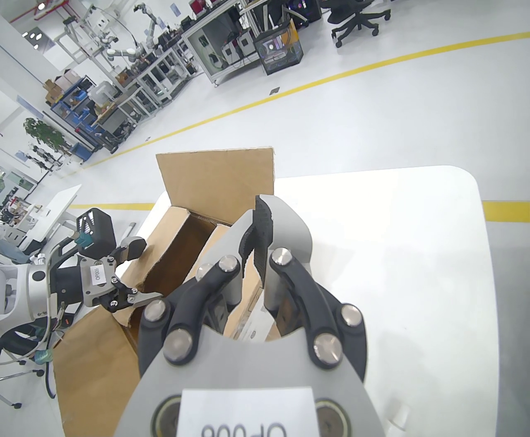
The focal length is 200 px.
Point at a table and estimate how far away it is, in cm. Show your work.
Location: (393, 248)
Opposite edges: (379, 170), (399, 400)
Span in the image = √((399 - 379)² + (400 - 170)²) = 231 px
Real span ≈ 39.3 cm
Distance from the camera = focal length × real span / span in the image = 200 × 39.3 / 231 = 34.0 cm
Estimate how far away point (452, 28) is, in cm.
146.2
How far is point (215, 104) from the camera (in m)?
2.931
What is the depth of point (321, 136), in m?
1.518
